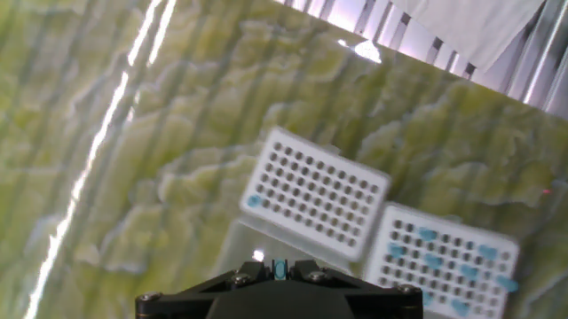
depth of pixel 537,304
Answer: I'd say 0.397 m.
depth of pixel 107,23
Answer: I'd say 0.427 m.
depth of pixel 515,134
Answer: I'd say 0.400 m.
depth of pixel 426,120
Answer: I'd say 0.405 m.
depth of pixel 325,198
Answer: I'd say 0.357 m.
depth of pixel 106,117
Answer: I'd say 0.427 m.
